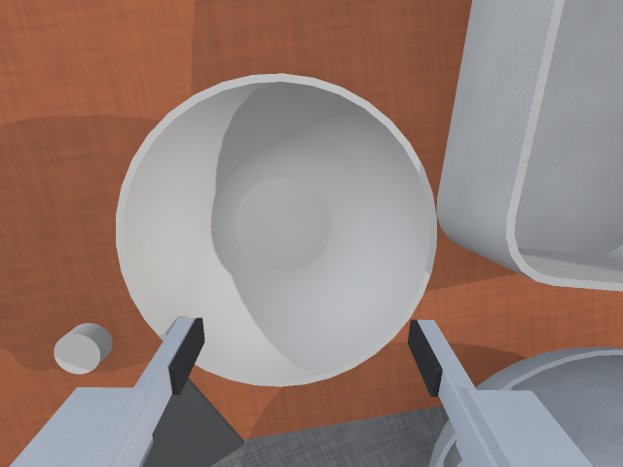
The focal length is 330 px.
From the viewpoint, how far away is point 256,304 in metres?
0.188

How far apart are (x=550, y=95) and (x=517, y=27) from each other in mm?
68

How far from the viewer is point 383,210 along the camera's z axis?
0.174 meters

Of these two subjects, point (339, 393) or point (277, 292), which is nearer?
point (277, 292)

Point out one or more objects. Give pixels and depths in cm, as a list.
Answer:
- cap (83, 348): 18.5 cm
- tile (191, 433): 21.2 cm
- bowl (277, 228): 18.8 cm

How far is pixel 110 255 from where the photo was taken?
0.619ft

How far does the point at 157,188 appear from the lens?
0.499ft

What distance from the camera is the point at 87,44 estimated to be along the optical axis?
167 millimetres

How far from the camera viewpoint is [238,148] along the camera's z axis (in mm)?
169

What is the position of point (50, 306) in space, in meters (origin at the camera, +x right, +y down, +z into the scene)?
(-0.150, 0.042, 0.192)

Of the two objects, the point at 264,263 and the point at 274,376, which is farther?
the point at 264,263

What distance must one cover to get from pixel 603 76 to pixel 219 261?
235mm

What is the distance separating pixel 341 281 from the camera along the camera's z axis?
19.0 cm

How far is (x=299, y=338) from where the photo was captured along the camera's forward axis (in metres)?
0.179

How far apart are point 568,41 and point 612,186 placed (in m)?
0.087

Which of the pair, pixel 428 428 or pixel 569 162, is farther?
pixel 428 428

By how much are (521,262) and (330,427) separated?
0.531ft

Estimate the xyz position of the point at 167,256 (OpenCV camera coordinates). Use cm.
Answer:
(-7.1, 1.1, 16.5)
